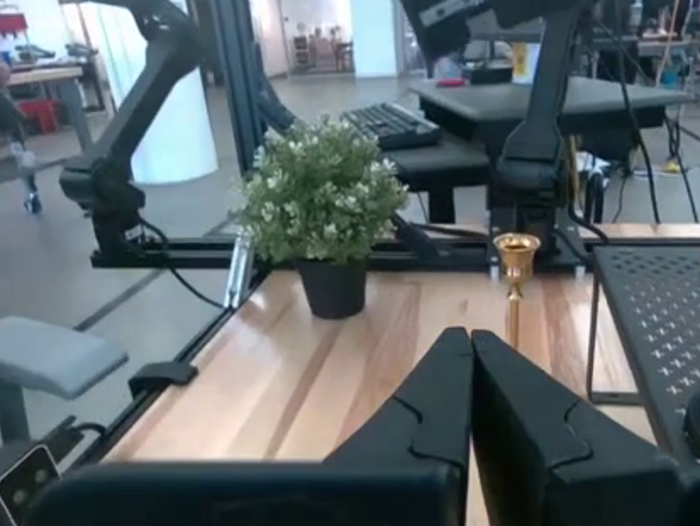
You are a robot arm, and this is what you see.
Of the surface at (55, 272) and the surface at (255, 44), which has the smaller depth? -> The surface at (255, 44) is nearer.
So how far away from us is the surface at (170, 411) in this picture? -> About 52.5cm from the camera.
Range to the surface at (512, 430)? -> The camera is 6.8cm from the surface at (512, 430).
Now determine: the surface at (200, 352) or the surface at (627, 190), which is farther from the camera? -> It's the surface at (627, 190).
